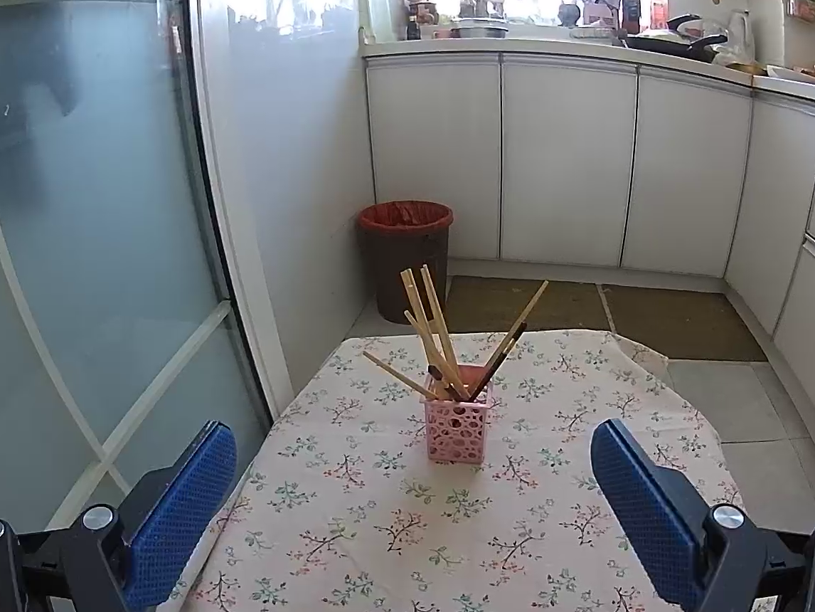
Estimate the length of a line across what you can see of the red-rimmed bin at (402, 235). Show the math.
Physical size ≈ 22.0 cm
Opposite edges: (366, 262), (446, 262)
Size in pixels = 446 - 366 = 80 px
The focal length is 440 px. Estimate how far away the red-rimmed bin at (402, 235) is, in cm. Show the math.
Distance from the camera = focal length × physical size / size in pixels = 440 × 22.0 / 80 = 121.0 cm
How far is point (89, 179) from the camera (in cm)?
27.8
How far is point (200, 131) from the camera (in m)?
0.40
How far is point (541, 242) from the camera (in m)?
1.35
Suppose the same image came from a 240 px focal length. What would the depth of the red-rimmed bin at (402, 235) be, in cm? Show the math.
Distance from the camera = focal length × physical size / size in pixels = 240 × 22.0 / 80 = 66.0 cm
